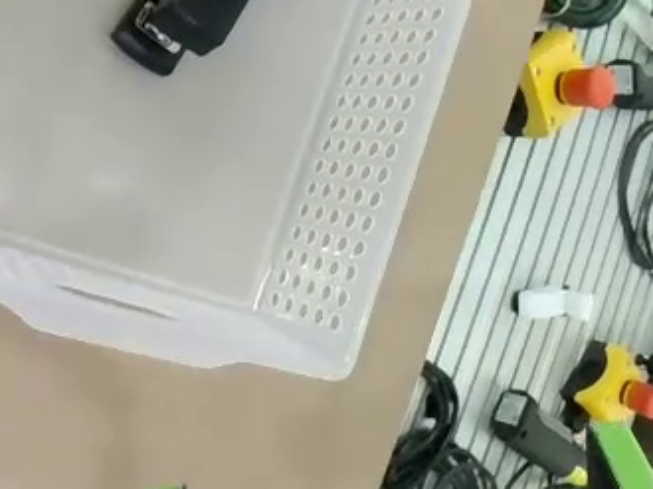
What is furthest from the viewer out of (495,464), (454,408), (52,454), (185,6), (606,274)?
(606,274)

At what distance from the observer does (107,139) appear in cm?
31.0

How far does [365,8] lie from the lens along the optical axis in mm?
374

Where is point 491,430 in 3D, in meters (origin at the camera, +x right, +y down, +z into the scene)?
(0.169, 0.192, 0.712)

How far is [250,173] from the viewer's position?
13.99 inches

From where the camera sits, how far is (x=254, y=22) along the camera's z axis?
34.3 cm

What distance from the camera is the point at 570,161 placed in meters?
0.72

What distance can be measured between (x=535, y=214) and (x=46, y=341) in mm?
516

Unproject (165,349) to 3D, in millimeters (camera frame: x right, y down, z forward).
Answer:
(-61, 39, 265)

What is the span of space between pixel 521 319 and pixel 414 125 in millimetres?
438

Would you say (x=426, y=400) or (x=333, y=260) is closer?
(x=333, y=260)

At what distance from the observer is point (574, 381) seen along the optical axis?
765 millimetres

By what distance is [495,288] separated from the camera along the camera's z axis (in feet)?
2.23

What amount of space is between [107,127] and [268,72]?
8.8 cm

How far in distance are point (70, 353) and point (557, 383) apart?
58.9 cm

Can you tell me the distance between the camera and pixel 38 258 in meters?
0.29

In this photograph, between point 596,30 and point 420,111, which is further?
point 596,30

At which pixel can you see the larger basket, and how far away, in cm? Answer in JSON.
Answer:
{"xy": [371, 153], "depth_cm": 34.0}
